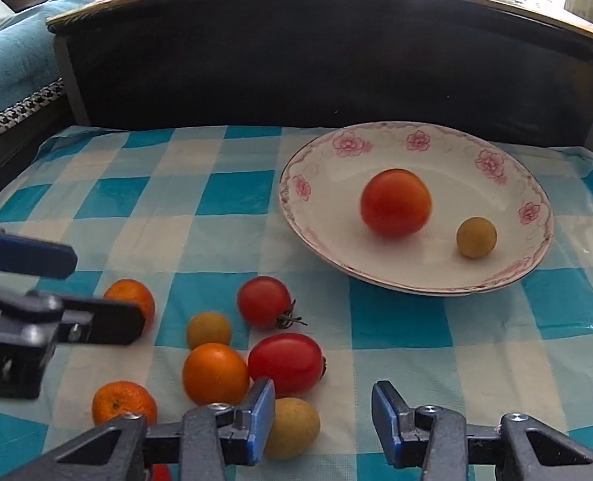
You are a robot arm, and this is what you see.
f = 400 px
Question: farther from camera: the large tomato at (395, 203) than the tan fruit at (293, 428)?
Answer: yes

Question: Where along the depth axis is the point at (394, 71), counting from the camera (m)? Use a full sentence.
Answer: Along the camera's viewing axis, the point at (394, 71) is 0.320 metres out.

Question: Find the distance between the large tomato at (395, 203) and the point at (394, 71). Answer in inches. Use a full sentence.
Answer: A straight line from the large tomato at (395, 203) to the point at (394, 71) would be 6.3 inches long.

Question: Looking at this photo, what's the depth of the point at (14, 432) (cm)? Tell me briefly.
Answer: The depth of the point at (14, 432) is 16.2 centimetres.

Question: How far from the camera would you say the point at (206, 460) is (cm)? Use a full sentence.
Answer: The camera is separated from the point at (206, 460) by 6.7 centimetres.

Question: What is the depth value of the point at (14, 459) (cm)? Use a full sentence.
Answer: Looking through the camera, the point at (14, 459) is about 15.0 centimetres away.

